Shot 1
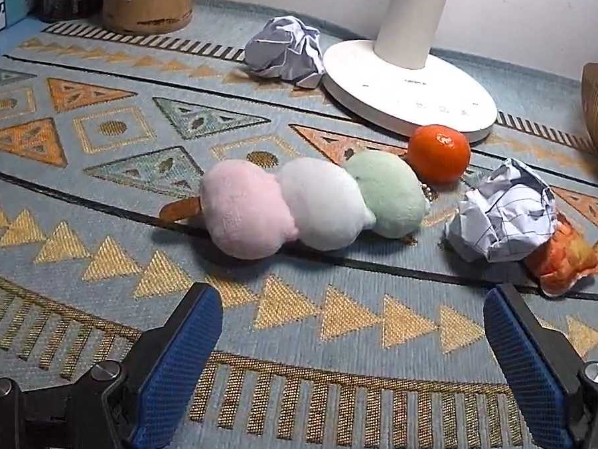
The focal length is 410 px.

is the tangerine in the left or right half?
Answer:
right
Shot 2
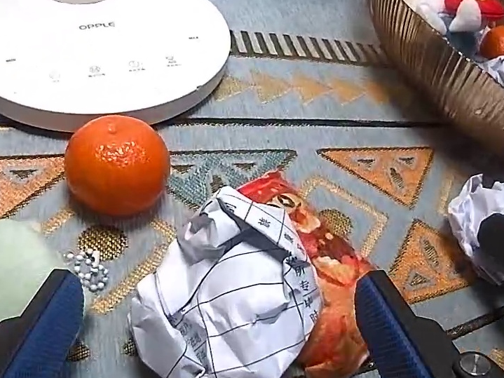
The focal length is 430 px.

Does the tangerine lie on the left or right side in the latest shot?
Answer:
left
